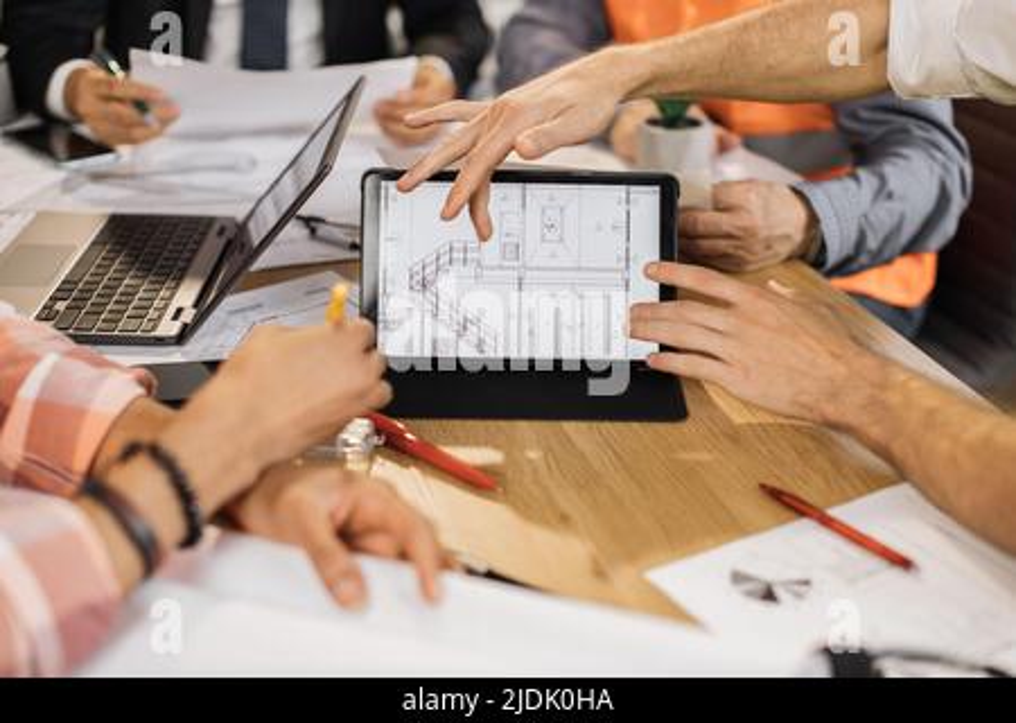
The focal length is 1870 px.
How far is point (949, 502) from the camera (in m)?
1.289
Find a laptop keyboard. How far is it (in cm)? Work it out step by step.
Position in the image: (127, 276)
Edge pixels: (57, 328), (213, 220)
Apparent size = √((213 - 57)² + (328 - 220)²) = 190 px
True size ≈ 16.5 cm
Depth = focal length × true size / apparent size = 1870 × 16.5 / 190 = 162.4 cm
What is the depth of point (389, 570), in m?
1.210
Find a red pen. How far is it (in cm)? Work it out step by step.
Position in the image: (838, 527)
Edge pixels: (759, 484), (915, 568)
Apparent size = √((915 - 759)² + (568 - 484)²) = 177 px
True size ≈ 12.1 cm
Depth = focal length × true size / apparent size = 1870 × 12.1 / 177 = 127.8 cm
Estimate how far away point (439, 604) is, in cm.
118.5
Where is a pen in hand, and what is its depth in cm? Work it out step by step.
Position in the image: (120, 75)
Edge pixels: (95, 50), (154, 123)
Apparent size = √((154 - 95)² + (123 - 50)²) = 94 px
True size ≈ 10.3 cm
Depth = focal length × true size / apparent size = 1870 × 10.3 / 94 = 204.9 cm
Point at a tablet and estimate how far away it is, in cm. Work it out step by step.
Position in the image: (520, 294)
Edge pixels: (362, 290), (671, 297)
Apparent size = √((671 - 362)² + (297 - 290)²) = 309 px
True size ≈ 23.9 cm
Depth = focal length × true size / apparent size = 1870 × 23.9 / 309 = 144.6 cm
